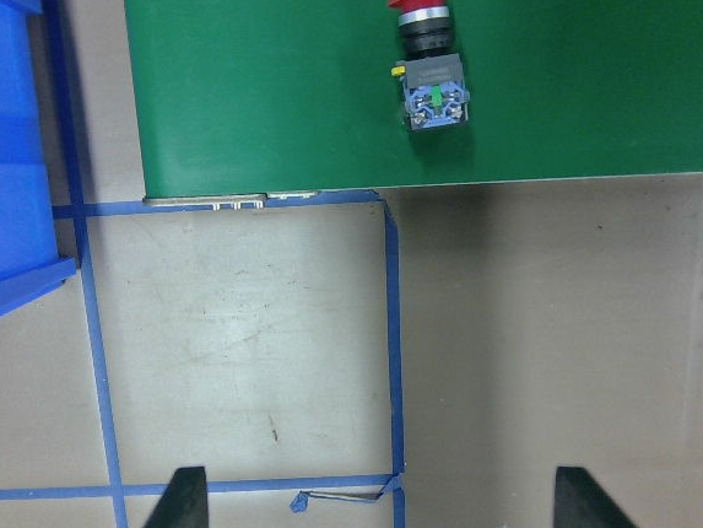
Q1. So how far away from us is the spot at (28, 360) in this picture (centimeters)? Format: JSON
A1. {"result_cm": 45.7}

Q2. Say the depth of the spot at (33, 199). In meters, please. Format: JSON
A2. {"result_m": 0.405}

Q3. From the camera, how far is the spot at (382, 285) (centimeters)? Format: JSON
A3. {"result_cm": 44.9}

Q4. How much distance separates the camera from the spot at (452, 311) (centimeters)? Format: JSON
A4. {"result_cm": 45.4}

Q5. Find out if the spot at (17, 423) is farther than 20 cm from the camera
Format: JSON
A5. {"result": true}

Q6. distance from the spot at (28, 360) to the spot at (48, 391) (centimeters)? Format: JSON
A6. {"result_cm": 3.0}

